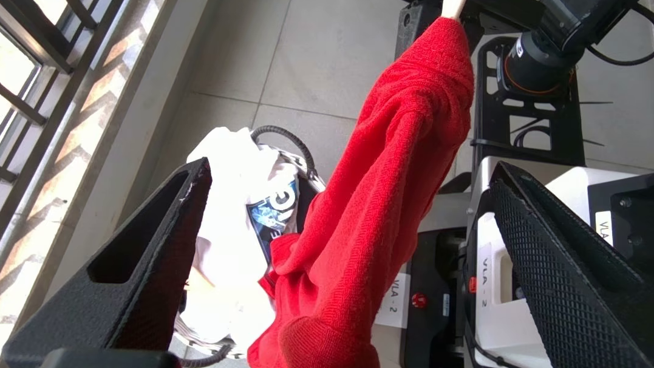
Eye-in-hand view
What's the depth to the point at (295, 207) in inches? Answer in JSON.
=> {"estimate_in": 28.4}
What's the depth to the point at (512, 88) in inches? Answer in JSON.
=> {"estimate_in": 24.0}
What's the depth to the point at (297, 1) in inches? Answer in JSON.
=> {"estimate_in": 54.8}
